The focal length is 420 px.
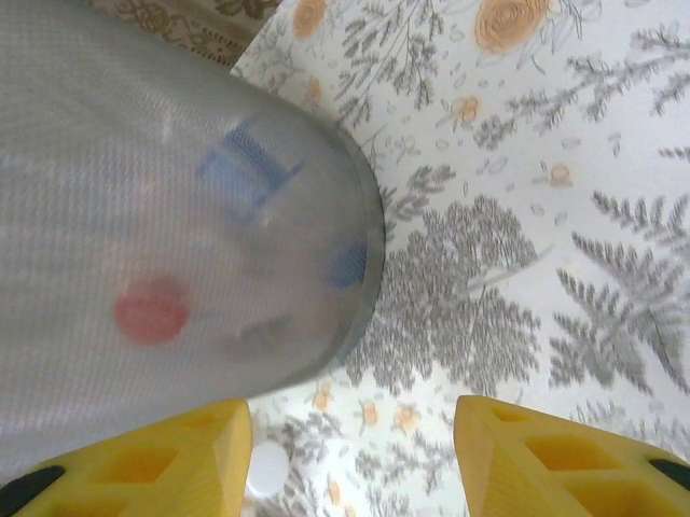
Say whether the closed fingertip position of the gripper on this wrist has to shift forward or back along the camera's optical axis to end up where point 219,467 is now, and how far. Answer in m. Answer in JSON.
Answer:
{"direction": "back", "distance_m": 0.021}

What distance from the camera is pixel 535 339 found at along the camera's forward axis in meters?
0.203

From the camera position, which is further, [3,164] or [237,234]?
[237,234]

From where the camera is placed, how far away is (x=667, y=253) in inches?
6.63

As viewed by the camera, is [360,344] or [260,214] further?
[360,344]

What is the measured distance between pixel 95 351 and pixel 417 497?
0.633 ft

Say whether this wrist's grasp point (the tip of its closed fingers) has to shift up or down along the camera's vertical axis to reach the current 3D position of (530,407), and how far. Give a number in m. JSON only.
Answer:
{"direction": "down", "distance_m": 0.037}

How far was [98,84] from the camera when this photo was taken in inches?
6.86

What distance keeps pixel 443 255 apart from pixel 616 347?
96 mm

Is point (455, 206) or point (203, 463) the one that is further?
point (455, 206)

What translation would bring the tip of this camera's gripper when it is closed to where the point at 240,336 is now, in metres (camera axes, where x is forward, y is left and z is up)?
(0.111, 0.053, -0.002)

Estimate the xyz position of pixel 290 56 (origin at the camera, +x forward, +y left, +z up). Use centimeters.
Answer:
(35.5, 4.9, 17.1)

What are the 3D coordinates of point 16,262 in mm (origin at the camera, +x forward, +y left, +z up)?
(145, 115, -1)

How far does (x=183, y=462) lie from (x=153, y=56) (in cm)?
20.0

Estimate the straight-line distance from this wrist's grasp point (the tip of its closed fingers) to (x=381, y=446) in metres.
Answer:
0.192

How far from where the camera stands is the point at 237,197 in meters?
0.211

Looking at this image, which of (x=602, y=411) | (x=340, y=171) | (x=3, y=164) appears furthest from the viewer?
(x=340, y=171)

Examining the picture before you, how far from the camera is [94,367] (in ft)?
0.522

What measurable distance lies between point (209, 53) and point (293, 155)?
0.854 ft

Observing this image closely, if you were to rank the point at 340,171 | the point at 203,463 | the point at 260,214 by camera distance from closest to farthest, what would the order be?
the point at 203,463, the point at 260,214, the point at 340,171

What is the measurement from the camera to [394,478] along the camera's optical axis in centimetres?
25.7

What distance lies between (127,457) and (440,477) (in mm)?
208

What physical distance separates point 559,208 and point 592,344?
0.210 feet

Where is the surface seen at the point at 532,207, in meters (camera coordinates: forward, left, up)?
(0.208, -0.091, 0.025)

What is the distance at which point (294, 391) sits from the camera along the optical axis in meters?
0.327

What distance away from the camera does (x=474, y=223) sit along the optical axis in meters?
0.229

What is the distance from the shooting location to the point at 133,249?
17.2 centimetres
